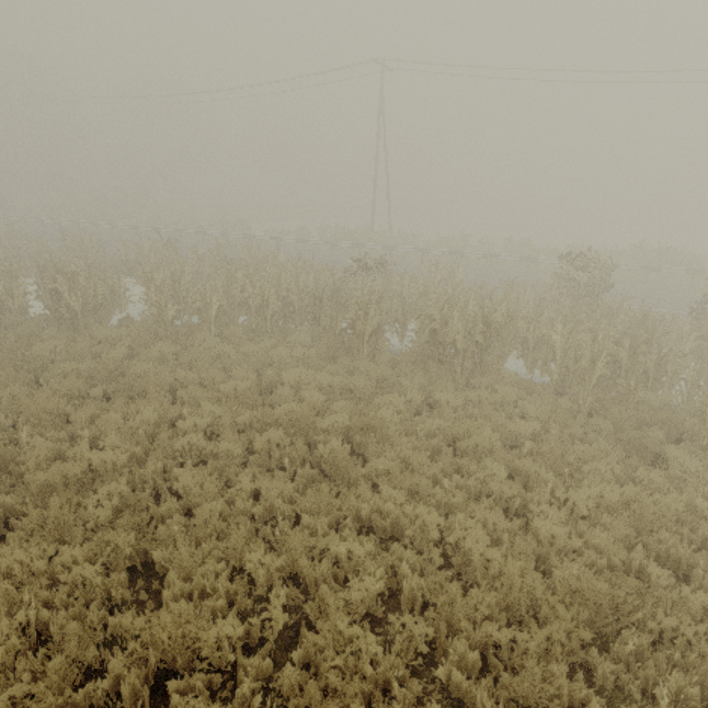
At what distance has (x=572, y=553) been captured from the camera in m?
6.58

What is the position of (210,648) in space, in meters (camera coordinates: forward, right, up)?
(4.85, -1.48, -3.04)

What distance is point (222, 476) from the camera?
301 inches

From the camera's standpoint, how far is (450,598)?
16.8ft

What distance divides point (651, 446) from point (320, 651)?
301 inches

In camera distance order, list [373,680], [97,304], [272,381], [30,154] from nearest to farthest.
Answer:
[373,680] → [272,381] → [97,304] → [30,154]

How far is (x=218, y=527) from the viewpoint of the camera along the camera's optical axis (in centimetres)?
617

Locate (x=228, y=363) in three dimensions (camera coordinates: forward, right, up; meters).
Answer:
(11.58, -3.04, -0.23)

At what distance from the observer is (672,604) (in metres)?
5.63

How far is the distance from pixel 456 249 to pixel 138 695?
28543 millimetres

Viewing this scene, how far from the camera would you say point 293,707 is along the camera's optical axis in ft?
13.0

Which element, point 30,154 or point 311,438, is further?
point 30,154

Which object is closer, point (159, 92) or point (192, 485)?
point (192, 485)

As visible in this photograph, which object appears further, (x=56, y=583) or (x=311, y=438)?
(x=311, y=438)

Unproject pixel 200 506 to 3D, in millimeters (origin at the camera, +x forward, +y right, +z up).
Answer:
(6114, -1991, -1974)

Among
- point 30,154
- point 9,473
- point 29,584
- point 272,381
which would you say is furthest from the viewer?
point 30,154

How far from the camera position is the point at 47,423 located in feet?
27.8

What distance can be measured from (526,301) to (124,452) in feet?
46.5

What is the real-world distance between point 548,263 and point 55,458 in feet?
91.3

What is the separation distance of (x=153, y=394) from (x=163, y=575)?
4554mm

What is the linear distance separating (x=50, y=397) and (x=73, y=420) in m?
0.99
